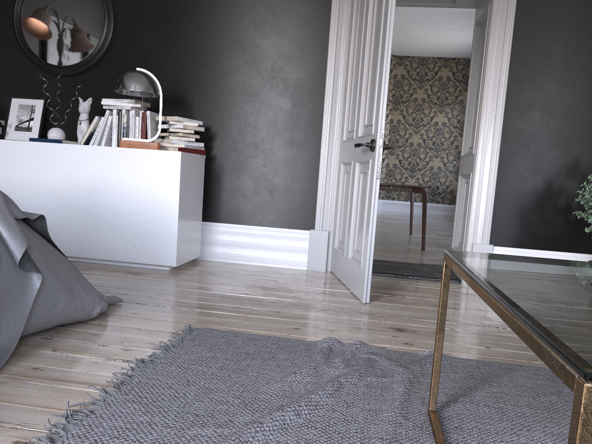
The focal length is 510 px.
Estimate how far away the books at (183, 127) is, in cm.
407.6
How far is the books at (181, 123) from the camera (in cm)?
409.3
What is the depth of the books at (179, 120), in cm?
405.2
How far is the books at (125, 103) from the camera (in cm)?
414.9
